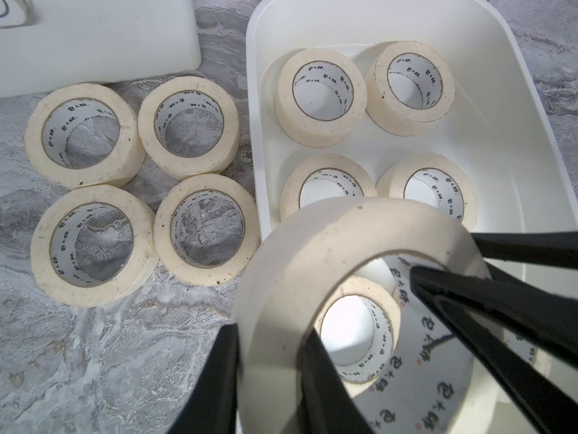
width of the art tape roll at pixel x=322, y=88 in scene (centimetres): 11.3
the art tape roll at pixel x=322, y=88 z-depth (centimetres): 35.0
